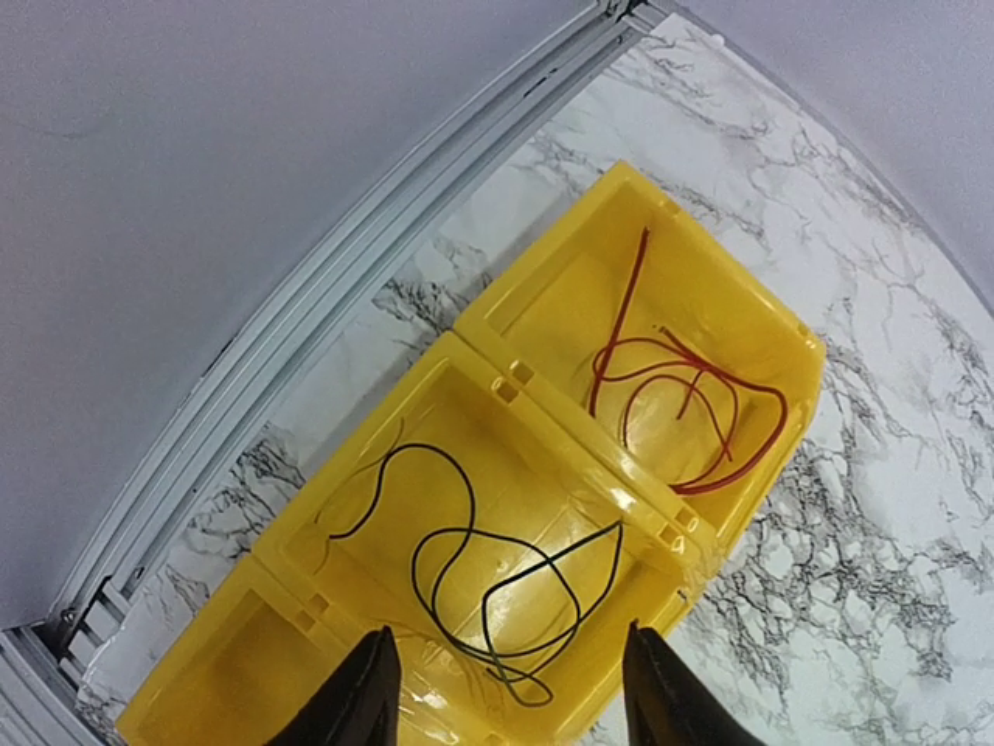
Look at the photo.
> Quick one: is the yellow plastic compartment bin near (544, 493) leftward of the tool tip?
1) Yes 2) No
2)
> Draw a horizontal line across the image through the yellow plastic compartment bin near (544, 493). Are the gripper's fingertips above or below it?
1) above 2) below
2)
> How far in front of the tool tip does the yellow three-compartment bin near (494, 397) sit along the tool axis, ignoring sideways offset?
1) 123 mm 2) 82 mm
1)
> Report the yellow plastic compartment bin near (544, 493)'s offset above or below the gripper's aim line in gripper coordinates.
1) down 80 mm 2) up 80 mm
1)
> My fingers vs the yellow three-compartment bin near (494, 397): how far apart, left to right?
left 6 mm
